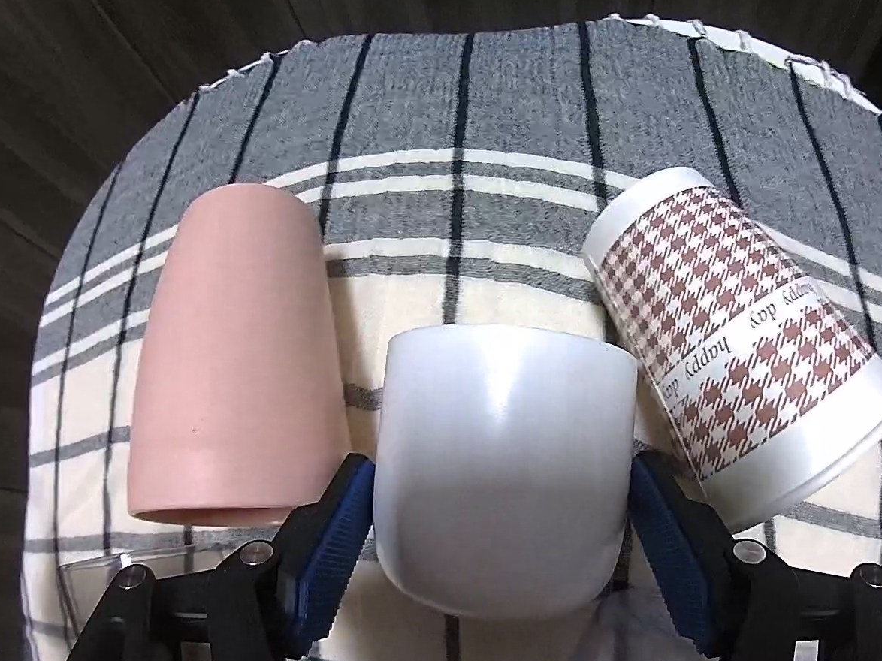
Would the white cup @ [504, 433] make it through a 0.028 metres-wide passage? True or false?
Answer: false
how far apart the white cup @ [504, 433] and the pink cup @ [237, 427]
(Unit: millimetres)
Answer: 65
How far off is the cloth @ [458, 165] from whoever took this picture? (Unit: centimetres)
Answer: 19.0
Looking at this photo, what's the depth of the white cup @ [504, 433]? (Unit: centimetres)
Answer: 8.9
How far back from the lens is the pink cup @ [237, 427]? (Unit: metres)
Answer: 0.097
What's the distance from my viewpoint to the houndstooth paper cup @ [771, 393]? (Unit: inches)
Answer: 3.5
